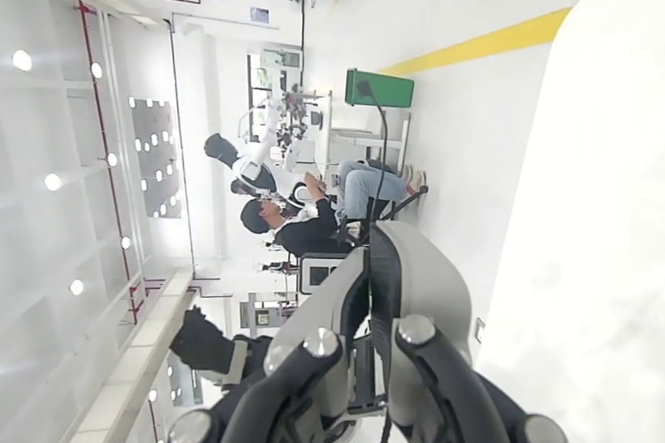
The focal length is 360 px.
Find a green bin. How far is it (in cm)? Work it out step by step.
Pixel: (391, 90)
Edge pixels: (345, 86), (412, 92)
Size in pixels = √((412 - 345)² + (92 - 86)²) = 67 px
True size ≈ 49.6 cm
Depth = focal length · true size / size in pixels = 360 · 49.6 / 67 = 266.5 cm
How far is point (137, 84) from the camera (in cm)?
638.5
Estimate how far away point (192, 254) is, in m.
6.93
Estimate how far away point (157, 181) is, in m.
6.65
